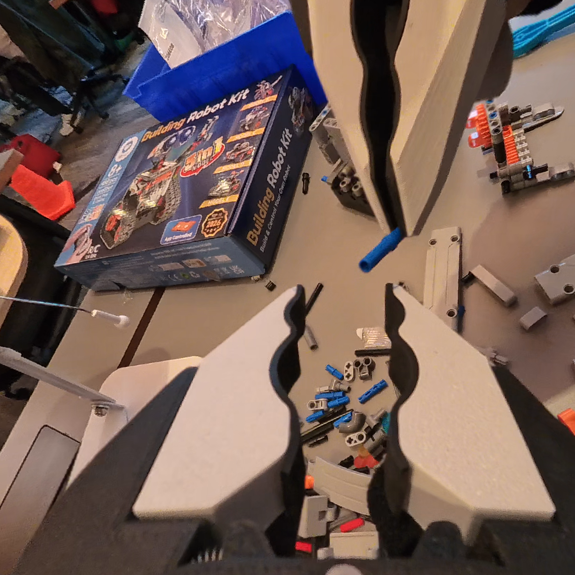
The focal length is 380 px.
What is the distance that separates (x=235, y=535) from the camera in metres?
0.06

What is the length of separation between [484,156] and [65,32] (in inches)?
158.30

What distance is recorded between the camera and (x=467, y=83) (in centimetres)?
10.2

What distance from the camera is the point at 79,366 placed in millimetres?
507

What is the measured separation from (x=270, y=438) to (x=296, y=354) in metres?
0.04

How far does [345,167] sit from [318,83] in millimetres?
166

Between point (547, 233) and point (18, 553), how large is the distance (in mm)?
562

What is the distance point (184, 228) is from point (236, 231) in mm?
68

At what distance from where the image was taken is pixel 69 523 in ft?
0.21

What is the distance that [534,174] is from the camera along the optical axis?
0.25 meters

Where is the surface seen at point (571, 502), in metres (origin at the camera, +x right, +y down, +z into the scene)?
(0.047, 0.036, 0.053)

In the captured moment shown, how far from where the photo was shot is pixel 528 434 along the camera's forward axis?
6.6cm

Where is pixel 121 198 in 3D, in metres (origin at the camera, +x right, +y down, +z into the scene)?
(-0.198, -0.105, 0.521)

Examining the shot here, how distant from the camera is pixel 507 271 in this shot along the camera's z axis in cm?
24.2

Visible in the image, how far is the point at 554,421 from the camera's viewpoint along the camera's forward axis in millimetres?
67

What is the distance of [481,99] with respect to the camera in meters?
0.13

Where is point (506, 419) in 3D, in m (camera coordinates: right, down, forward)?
(0.046, 0.027, 0.070)
